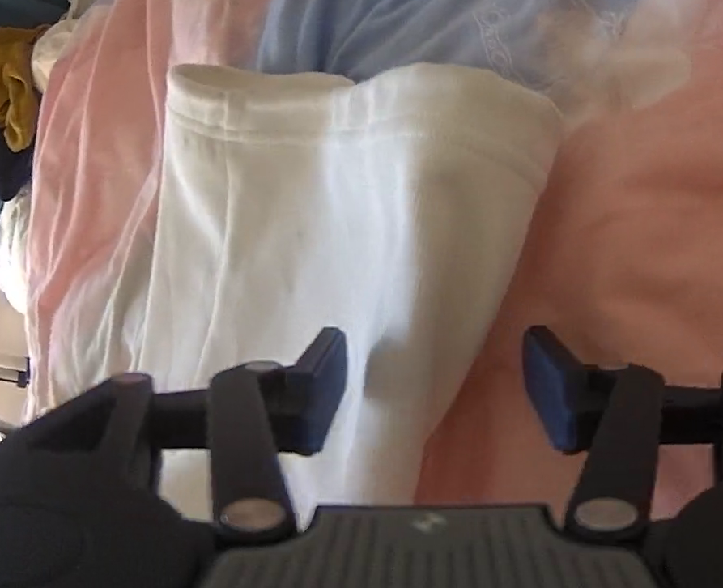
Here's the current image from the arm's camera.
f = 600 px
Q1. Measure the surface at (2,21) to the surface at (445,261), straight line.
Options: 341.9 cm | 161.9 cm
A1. 161.9 cm

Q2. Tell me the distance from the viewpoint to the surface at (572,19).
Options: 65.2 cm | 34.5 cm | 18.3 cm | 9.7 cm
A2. 18.3 cm

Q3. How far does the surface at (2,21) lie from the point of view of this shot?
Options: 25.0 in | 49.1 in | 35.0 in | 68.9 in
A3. 49.1 in

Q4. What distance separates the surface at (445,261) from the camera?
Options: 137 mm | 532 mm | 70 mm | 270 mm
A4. 137 mm

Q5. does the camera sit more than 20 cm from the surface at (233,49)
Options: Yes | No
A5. Yes

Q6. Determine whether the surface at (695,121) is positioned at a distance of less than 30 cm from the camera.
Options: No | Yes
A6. Yes

